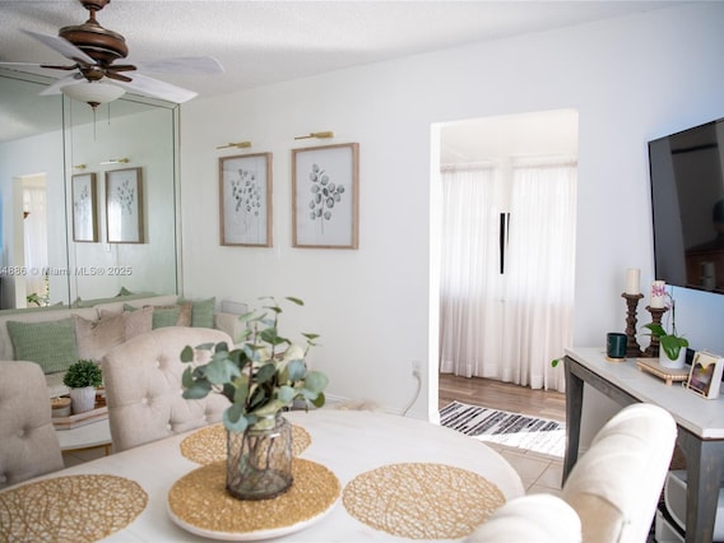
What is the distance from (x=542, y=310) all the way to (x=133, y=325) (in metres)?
3.57

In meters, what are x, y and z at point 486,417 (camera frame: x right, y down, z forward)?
(0.94, 1.11, 3.97)

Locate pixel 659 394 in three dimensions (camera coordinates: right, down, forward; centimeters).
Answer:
(112, 46, 195)

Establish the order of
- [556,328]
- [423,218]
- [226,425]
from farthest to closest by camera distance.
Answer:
[556,328]
[423,218]
[226,425]

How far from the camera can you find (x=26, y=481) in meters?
1.38

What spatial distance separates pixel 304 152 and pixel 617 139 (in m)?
2.21

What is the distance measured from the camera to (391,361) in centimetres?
371

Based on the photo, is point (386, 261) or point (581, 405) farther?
point (386, 261)

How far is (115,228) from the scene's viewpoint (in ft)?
14.6

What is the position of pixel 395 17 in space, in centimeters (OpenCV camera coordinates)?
(19, -139, 287)

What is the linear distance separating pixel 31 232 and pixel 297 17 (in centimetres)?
251

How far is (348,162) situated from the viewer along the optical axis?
150 inches

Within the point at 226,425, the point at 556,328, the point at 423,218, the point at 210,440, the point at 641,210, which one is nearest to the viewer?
the point at 226,425

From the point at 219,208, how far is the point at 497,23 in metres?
2.79

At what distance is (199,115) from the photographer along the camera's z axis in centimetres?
480

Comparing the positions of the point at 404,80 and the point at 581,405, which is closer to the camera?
the point at 581,405

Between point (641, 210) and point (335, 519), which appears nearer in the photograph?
point (335, 519)

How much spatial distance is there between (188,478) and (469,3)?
2530 millimetres

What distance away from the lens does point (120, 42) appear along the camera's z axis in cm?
237

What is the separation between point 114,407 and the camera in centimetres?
167

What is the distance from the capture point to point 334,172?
3.88m

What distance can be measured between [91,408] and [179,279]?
234cm

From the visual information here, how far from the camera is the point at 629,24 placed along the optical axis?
277cm
